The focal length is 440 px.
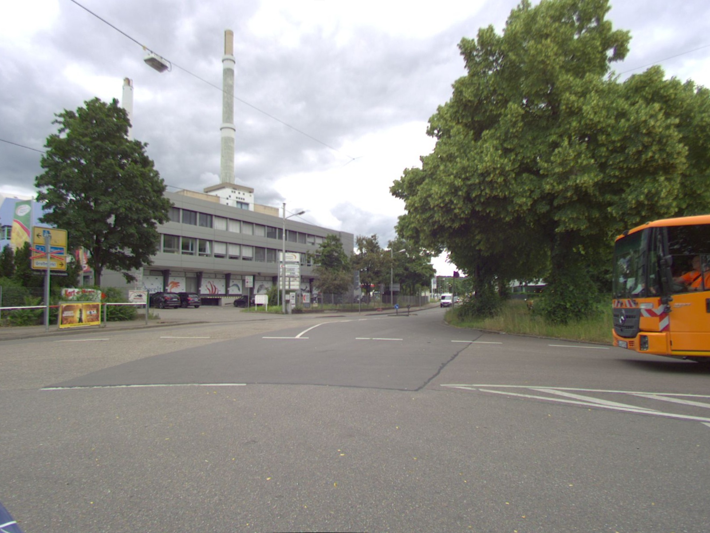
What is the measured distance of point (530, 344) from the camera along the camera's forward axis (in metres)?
13.7

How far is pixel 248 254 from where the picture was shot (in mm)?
59035

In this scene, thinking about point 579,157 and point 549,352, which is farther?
point 579,157

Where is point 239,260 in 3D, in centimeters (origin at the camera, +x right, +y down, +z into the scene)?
(-1529, -84, 5767)

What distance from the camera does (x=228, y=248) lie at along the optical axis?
5580 centimetres

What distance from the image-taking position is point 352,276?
168ft

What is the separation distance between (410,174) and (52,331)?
19.6 meters

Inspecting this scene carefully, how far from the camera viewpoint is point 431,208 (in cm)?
1914

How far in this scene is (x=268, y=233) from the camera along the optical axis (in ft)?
224

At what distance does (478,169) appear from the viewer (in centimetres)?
1694

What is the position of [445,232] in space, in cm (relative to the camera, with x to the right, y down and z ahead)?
(384, -144, 1930)

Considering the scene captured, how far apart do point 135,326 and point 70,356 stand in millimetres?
11296

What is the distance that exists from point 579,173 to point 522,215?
227cm

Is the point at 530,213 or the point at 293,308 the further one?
the point at 293,308

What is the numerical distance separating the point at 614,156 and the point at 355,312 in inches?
1489

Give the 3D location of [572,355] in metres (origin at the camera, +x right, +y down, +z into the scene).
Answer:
(5.15, 2.06, 10.95)

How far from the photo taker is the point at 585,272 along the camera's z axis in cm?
1847

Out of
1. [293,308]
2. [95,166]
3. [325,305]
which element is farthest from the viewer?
[325,305]

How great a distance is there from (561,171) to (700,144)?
557 cm

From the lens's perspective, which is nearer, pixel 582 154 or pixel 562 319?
pixel 582 154

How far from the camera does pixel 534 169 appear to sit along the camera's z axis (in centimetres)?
1762

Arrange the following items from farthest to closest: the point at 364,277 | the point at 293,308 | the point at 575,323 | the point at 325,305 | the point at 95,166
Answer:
the point at 364,277
the point at 325,305
the point at 293,308
the point at 95,166
the point at 575,323

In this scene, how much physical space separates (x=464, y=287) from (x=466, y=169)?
13.1m
